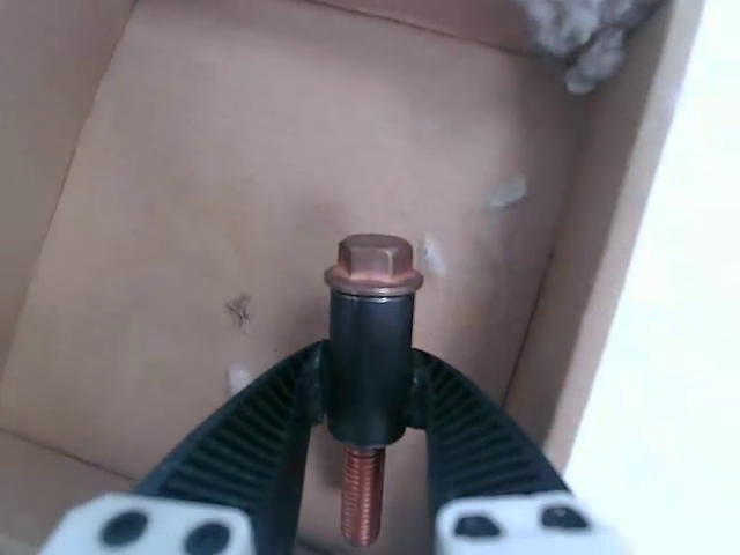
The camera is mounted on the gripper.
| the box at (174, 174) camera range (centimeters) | 14 |
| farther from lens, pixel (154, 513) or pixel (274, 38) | pixel (274, 38) |
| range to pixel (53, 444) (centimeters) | 15 |
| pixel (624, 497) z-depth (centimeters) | 14 |
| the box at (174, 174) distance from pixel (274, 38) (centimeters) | 5 |
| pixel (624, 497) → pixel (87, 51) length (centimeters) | 19 |
